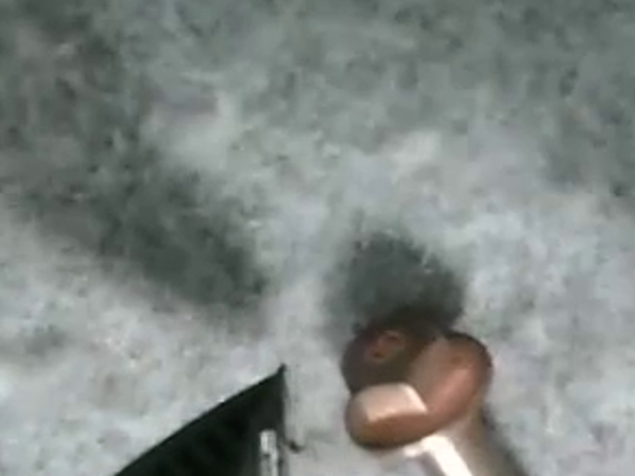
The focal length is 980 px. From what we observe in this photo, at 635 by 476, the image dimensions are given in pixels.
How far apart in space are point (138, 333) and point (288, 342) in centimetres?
2.0

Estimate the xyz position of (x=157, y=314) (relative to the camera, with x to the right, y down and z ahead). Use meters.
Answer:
(-0.021, 0.010, 0.130)

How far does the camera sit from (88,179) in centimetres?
12.3

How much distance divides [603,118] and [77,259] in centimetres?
6.8

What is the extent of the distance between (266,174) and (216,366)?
2.9cm

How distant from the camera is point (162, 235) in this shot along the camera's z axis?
125 mm

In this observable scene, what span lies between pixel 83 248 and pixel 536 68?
0.199 feet

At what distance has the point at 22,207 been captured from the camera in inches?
4.92

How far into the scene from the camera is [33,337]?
132 mm

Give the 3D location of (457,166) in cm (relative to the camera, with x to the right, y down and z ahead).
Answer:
(1.7, -0.9, 12.0)

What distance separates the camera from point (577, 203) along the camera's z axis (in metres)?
0.122

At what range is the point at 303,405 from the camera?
0.136 m

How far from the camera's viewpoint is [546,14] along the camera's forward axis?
0.113 meters

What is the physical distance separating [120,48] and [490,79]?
0.144ft

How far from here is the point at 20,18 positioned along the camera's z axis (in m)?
0.116

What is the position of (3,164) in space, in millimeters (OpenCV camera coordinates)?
(-39, -9, 123)

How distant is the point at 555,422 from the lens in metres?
0.137

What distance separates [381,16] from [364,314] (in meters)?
0.039
